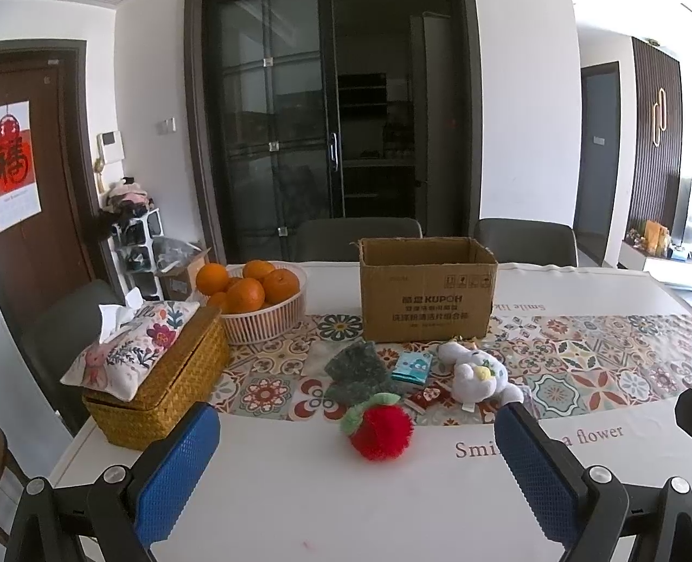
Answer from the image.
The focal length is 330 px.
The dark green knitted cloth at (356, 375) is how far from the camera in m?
0.488 m.
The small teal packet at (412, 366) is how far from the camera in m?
0.486 m.
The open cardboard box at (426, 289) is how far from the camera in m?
0.537 m.
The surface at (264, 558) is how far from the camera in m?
0.248 m.
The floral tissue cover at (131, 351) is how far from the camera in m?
0.366 m.
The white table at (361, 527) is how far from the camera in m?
0.283 m.
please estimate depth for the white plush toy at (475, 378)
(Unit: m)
0.407 m.
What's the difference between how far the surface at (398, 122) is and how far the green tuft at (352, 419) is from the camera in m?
1.374 m.
